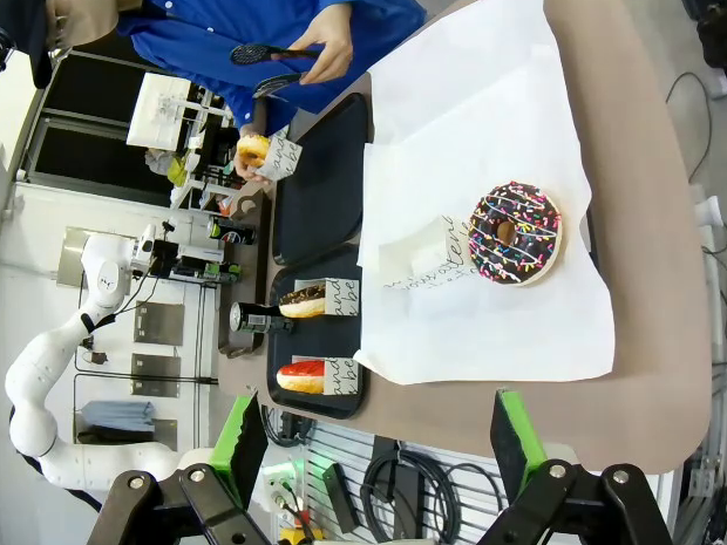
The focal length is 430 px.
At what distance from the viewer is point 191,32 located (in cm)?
64.3

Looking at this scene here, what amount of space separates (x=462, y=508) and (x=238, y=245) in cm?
75.1

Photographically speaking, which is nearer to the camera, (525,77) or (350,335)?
(525,77)

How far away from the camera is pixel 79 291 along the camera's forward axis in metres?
2.726

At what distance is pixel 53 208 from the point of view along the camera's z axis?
105.92 inches

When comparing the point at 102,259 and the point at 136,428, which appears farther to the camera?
the point at 136,428

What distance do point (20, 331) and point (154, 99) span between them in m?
1.969

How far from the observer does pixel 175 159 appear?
7.595 feet

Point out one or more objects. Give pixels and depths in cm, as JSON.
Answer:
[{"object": "empty sleeve", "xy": [413, 251], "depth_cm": 45.9}, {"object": "tan table", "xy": [645, 165], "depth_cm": 29.3}, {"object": "white paper", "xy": [457, 95], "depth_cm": 46.8}, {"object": "chocolate donut", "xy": [514, 232], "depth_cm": 36.6}]

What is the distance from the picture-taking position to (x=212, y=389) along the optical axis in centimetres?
308.6

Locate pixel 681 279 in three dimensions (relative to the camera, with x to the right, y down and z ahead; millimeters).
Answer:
(241, 4, 261)

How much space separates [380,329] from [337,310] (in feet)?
0.291

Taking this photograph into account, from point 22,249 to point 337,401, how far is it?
126.65 inches

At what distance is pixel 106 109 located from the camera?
300.9cm

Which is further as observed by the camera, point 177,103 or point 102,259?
point 177,103

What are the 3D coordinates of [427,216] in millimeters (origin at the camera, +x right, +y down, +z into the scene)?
(71, -63, 472)

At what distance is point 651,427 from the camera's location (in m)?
0.264

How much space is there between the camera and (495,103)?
1.377ft
